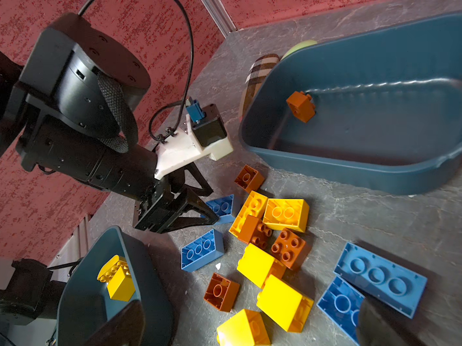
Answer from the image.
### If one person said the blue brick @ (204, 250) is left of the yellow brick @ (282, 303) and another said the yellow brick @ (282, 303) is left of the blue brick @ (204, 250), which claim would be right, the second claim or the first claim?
the first claim

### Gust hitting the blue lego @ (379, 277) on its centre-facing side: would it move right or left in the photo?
right

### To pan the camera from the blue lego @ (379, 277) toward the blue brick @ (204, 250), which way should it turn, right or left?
left

